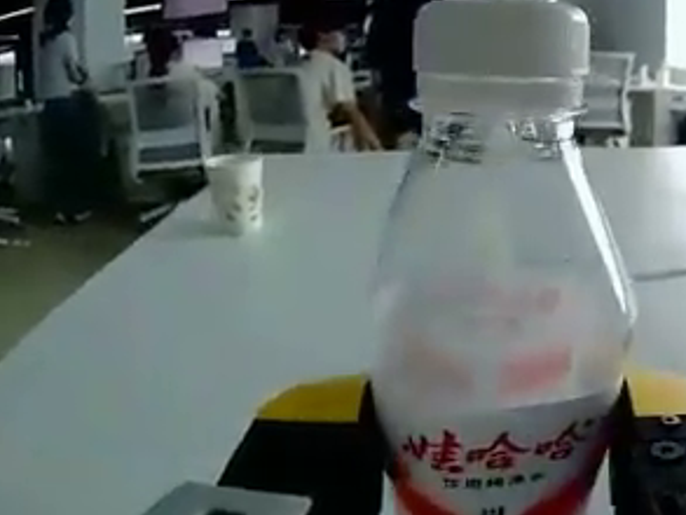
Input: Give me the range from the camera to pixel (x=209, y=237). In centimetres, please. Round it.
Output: about 56 centimetres
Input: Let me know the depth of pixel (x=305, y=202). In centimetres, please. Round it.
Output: about 67 centimetres
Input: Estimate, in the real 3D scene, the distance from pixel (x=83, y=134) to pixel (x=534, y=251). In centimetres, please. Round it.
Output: about 342 centimetres
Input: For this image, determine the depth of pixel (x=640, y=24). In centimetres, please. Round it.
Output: about 375 centimetres
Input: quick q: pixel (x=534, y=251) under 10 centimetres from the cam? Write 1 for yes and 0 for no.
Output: 1
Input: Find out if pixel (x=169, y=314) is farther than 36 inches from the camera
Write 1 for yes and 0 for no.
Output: 0
